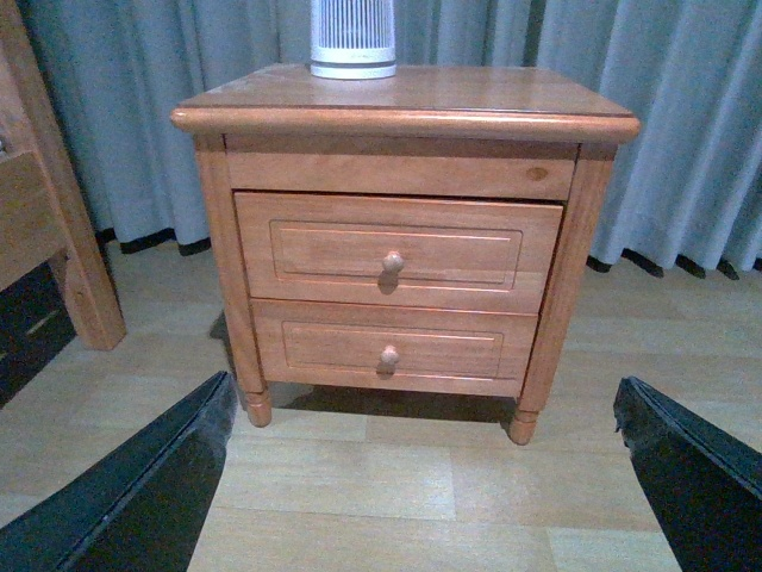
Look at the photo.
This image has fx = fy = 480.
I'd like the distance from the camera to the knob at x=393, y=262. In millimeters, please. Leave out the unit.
554

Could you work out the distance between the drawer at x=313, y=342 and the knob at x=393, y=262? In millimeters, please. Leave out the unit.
163

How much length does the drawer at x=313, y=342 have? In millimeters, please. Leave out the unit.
353

